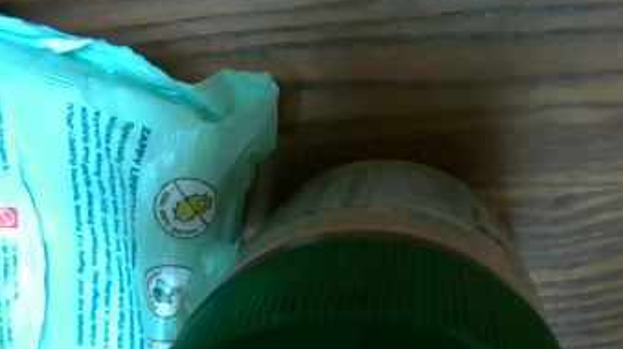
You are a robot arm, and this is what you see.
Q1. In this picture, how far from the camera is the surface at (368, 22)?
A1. 0.139 m.

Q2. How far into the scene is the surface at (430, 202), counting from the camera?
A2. 0.110 m.

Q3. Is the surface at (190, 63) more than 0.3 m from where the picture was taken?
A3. No.

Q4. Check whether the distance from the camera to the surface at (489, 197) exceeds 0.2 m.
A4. No.

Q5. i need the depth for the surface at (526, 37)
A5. 0.133 m.

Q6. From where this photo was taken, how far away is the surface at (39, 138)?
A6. 0.127 m.

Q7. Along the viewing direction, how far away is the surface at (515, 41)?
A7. 0.134 m.

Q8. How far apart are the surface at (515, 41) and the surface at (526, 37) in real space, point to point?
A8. 0.003 m.

